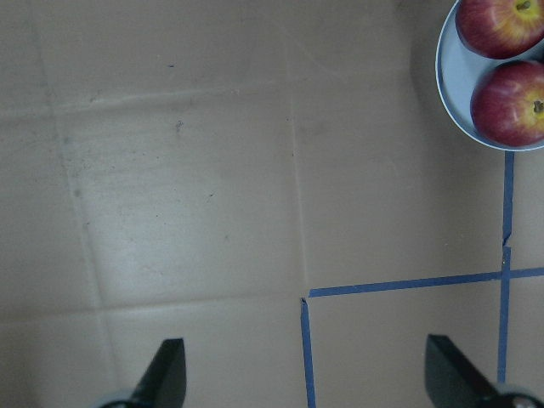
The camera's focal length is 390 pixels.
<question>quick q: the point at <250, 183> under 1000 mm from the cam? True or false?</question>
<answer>true</answer>
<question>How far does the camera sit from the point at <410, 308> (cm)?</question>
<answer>47.0 cm, roughly.</answer>
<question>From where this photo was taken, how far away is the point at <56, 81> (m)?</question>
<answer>I'd say 0.412 m.</answer>
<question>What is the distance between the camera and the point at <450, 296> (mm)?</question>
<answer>It's 467 mm away.</answer>
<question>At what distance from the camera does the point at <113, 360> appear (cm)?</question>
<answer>48.6 cm.</answer>
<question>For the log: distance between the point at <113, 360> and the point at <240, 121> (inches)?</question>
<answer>My estimate is 13.1 in.</answer>
